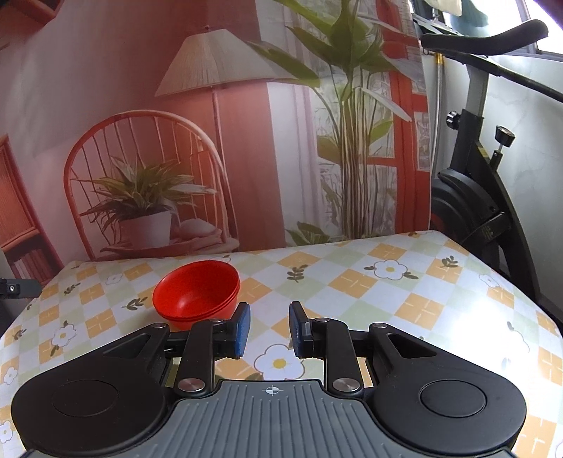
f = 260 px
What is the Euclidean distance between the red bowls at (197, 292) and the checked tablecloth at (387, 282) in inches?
11.3 in.
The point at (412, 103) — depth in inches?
19.7 in.
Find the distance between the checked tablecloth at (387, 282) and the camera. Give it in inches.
14.6 in.
